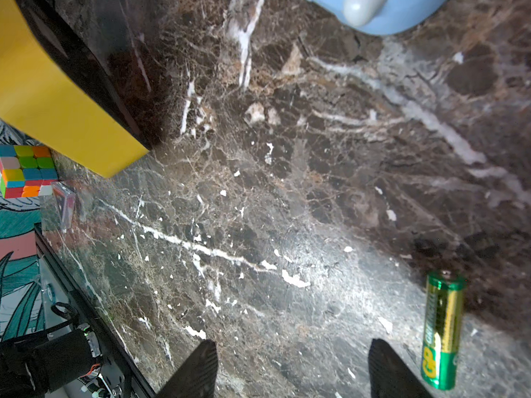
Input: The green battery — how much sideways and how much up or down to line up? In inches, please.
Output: right by 2.5, up by 0.2
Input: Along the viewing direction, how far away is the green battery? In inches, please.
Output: 4.0
